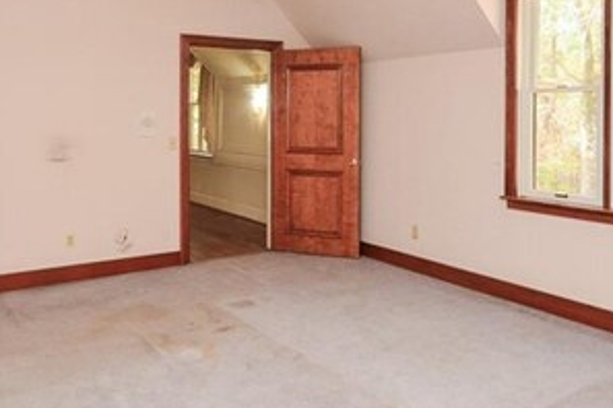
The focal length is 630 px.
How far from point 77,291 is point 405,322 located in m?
2.41

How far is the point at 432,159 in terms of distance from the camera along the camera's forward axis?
5151mm

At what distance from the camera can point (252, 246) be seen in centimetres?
631

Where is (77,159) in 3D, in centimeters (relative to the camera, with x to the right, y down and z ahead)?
(-182, -36, 493)

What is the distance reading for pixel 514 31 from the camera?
4.34 m

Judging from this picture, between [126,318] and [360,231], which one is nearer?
[126,318]

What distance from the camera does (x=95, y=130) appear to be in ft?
16.4

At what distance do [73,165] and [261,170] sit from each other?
298 cm

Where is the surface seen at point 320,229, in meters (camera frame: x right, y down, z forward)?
(0.13, 0.22, 5.91)

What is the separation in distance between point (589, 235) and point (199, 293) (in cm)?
269

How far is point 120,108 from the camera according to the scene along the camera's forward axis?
5.08m

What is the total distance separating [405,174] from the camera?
542cm

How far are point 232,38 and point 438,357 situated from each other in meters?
3.43

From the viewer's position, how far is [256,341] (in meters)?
3.75

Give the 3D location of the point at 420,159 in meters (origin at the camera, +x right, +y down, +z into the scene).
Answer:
(0.95, -0.39, 5.27)

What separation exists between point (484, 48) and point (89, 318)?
11.0 feet

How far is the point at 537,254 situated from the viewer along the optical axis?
4.37 metres

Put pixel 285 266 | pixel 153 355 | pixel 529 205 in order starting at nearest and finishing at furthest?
pixel 153 355, pixel 529 205, pixel 285 266

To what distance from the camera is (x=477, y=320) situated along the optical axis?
13.7 feet

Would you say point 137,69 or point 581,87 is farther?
point 137,69

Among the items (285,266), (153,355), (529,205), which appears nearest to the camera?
(153,355)

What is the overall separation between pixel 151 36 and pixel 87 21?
541mm
